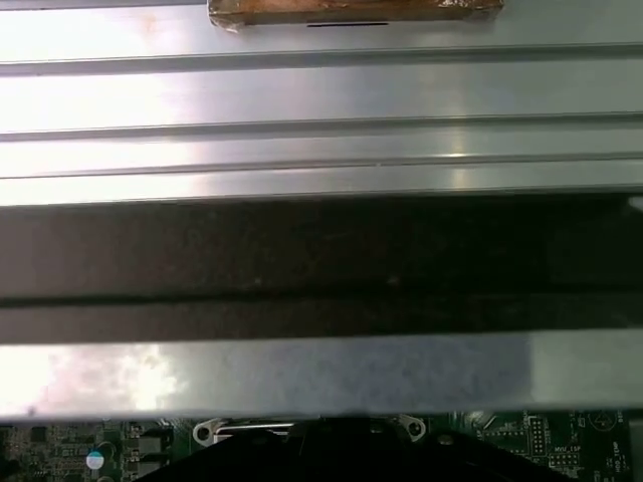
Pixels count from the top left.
Question: Checking: how far is the point at (24, 64) from my camera right now?
A: 39.9 cm
B: 21.7 cm
Answer: B

Question: At what distance from the camera does the point at (117, 429) appear?
A: 17.7 cm
B: 9.4 cm
Answer: A

Question: what depth is the point at (62, 69) at
A: 5.6 cm
B: 21.7 cm
C: 11.0 cm
D: 2.8 cm
Answer: B

Question: From the camera, how far is the point at (415, 72)?
A: 11.1 cm
B: 21.8 cm
Answer: B

Question: What's the camera depth reading for the point at (192, 70)?
A: 21.7 cm
B: 33.4 cm
C: 9.2 cm
D: 14.1 cm
Answer: A

